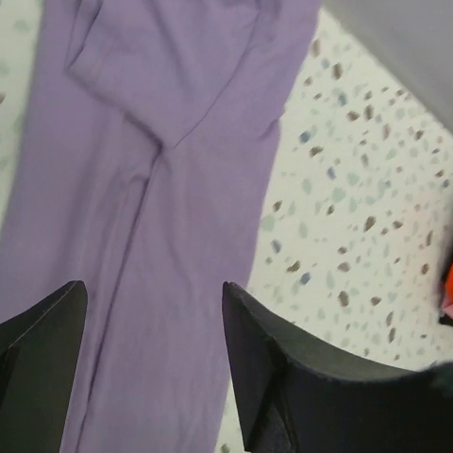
Work out how far left or right the purple shirt near <176, 189> is from the claw. right 1.2 cm
If we only count the gripper's forward direction, how far is the purple shirt near <176, 189> from the fingertips? 16.9 cm
